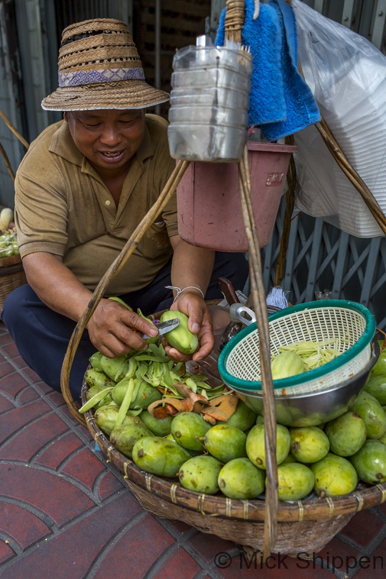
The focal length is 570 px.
Give me the width of the pink plastic bucket, please. (in millimetres) Tell me briefly. Answer: 276 mm wide.
What's the minimum gripper opening that fits around the straw hat? (in millimetres) Tell me briefly. Answer: Approximately 290 mm.
How long is the green rimmed colander, as best you can tell? (in millimetres) Tell me briefly. Answer: 343 mm.
